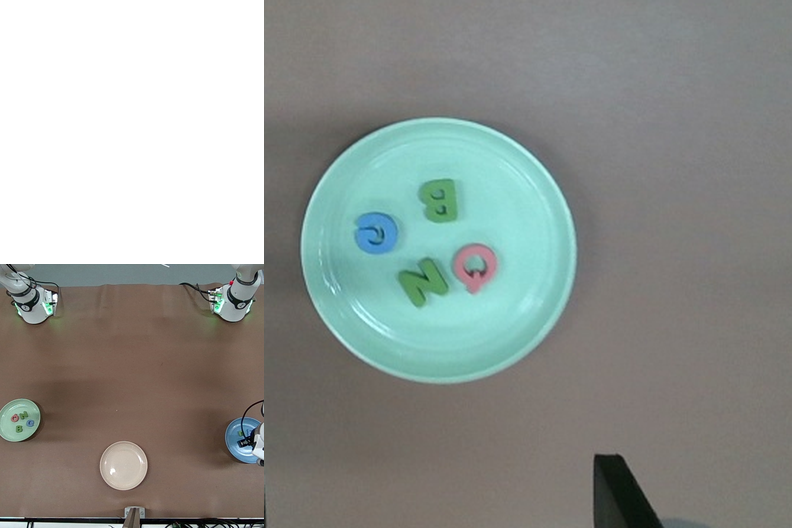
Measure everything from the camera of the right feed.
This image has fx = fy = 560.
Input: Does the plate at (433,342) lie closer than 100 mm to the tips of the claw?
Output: no
